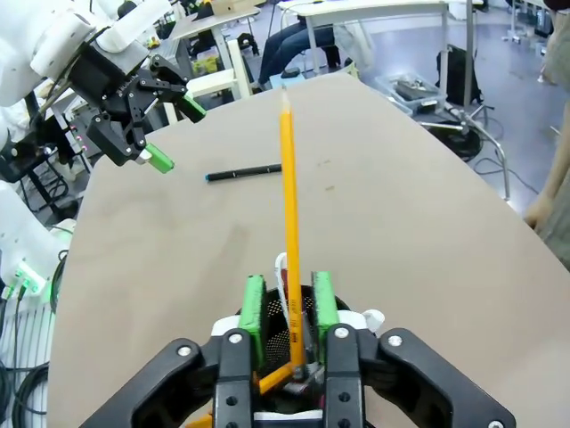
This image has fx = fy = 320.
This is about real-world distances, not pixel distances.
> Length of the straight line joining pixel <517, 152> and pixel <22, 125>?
325 centimetres.
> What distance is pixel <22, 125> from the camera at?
165 centimetres.
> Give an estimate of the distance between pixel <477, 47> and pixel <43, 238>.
409 centimetres.
